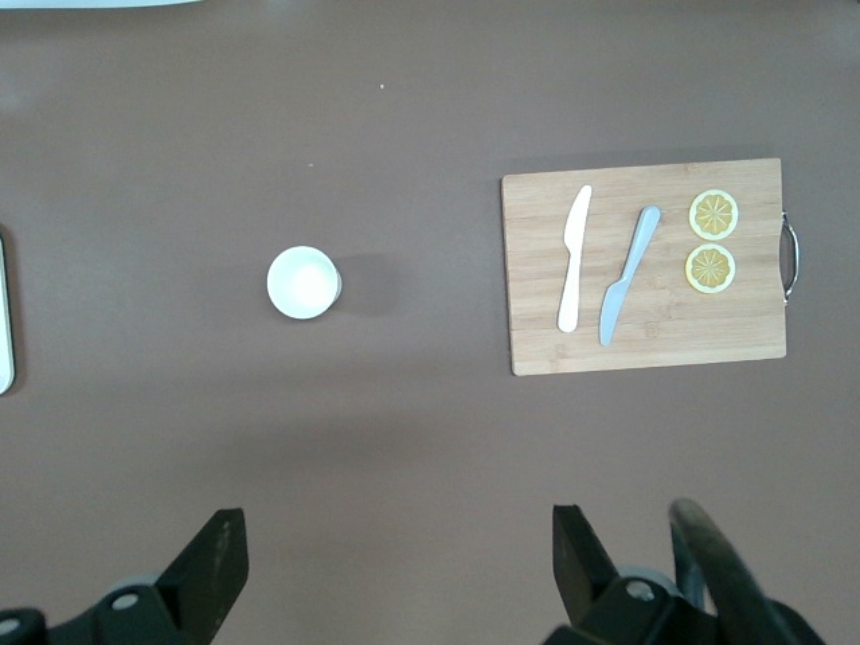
1. how much to nudge the hand left or right for the cup
(in inches) A rough figure will do. Spell it out.
Left by five inches.
